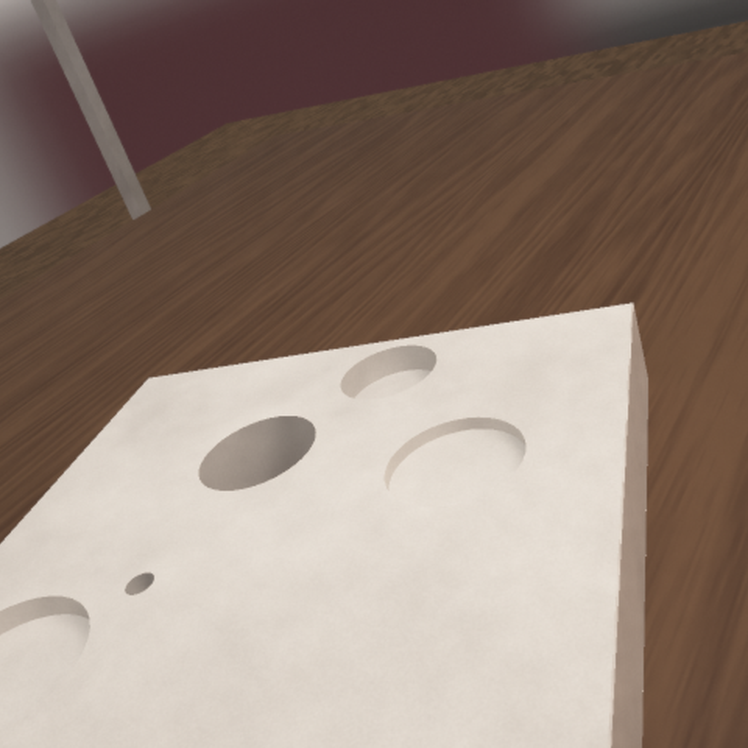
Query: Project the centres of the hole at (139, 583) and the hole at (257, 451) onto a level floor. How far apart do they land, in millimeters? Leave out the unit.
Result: 63
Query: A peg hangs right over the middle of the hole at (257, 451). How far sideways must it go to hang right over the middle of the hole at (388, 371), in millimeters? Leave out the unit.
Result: 56
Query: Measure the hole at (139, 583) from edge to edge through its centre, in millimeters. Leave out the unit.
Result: 9
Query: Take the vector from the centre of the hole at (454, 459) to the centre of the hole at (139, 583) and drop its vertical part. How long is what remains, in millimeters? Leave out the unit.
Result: 97
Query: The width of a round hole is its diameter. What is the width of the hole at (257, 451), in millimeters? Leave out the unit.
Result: 42
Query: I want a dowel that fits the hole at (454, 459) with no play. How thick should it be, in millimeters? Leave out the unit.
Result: 43
